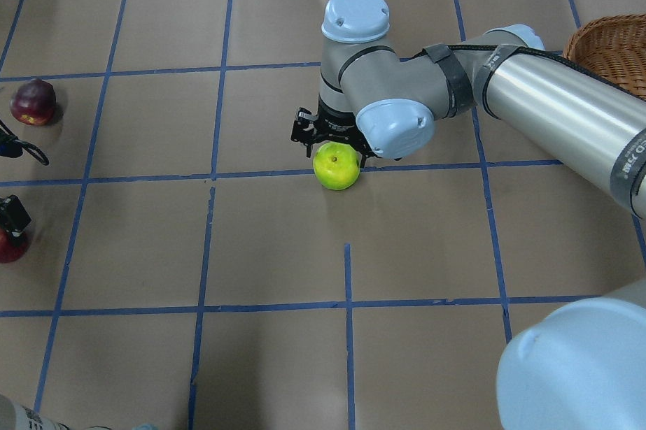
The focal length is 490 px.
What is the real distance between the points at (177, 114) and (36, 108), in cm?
25.2
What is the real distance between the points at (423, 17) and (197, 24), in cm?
48.1
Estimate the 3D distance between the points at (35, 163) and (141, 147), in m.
0.199
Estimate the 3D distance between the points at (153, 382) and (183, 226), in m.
0.254
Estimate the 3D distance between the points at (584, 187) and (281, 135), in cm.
54.7
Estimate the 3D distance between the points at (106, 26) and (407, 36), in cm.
64.6
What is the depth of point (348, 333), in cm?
76.7
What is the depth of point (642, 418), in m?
0.183
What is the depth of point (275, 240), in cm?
83.6
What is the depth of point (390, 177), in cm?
87.1
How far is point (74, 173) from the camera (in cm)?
91.1
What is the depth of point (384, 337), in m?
0.764
